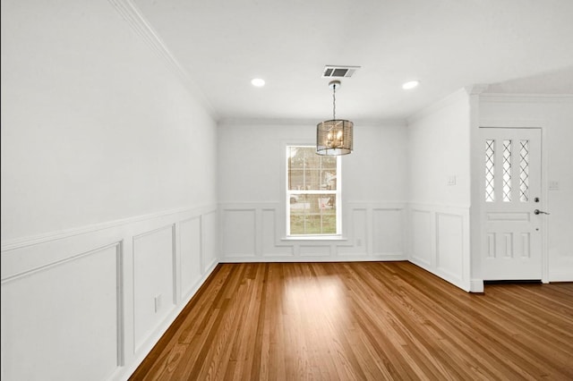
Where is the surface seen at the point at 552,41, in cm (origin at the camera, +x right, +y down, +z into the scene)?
(222, -124, 217)

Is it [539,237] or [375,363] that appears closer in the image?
[375,363]

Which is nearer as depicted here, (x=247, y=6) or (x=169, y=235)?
(x=247, y=6)

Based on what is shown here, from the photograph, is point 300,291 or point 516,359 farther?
point 300,291

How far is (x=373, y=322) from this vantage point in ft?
7.86

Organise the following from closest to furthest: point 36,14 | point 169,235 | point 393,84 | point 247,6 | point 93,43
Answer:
point 36,14, point 93,43, point 247,6, point 169,235, point 393,84

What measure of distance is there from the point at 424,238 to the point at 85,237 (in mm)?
4247

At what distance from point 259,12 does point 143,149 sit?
1.28 meters

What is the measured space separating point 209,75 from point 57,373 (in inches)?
101

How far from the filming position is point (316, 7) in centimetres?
174

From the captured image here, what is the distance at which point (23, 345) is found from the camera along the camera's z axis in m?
1.01

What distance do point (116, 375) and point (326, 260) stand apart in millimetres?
3358

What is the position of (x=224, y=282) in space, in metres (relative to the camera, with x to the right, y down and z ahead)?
(-0.83, 1.23, 3.49)

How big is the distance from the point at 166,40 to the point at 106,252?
1.67 m

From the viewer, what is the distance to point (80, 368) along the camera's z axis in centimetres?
129

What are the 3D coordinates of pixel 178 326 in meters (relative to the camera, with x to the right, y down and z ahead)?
(-0.96, 1.21, 2.32)

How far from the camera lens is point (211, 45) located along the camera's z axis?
7.13 ft

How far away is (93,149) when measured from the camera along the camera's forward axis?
1392 millimetres

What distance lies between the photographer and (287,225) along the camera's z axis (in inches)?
181

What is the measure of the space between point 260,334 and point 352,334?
77 cm

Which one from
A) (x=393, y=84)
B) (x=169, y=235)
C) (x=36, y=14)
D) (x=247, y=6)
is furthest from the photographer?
(x=393, y=84)

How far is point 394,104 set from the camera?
12.3 ft

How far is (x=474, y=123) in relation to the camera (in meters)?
3.17
